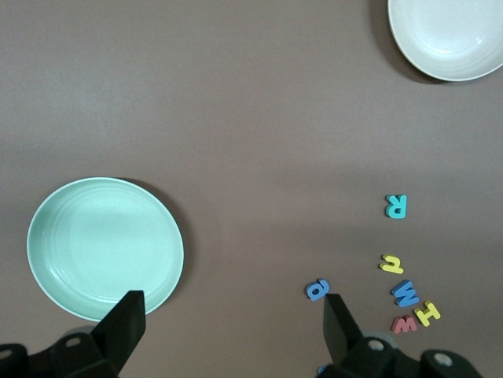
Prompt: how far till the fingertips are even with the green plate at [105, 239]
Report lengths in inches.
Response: 9.7 inches

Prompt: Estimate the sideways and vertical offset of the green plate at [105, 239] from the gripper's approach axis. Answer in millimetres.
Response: left by 192 millimetres; down by 24 millimetres

